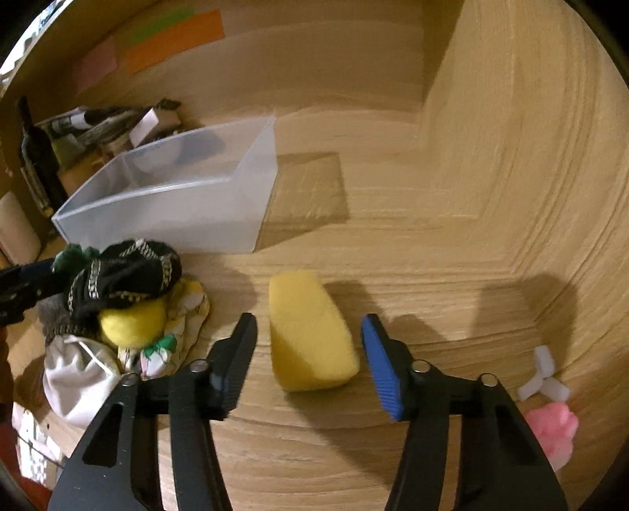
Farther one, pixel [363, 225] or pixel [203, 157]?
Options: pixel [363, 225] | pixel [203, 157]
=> pixel [203, 157]
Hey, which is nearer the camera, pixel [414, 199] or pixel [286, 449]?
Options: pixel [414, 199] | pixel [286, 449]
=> pixel [286, 449]
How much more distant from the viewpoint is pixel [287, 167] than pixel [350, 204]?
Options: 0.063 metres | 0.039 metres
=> 0.063 metres
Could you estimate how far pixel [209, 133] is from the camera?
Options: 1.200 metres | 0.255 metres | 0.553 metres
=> 0.255 metres
